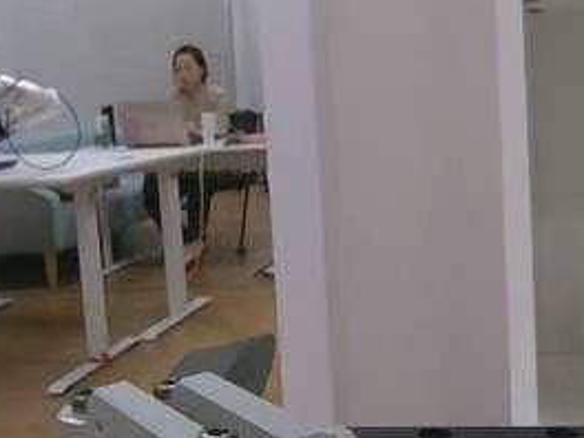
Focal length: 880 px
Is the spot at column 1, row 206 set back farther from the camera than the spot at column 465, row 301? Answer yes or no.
Yes

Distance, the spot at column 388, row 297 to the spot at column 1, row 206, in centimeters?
About 386.9 cm

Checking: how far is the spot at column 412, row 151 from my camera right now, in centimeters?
About 84.1 cm

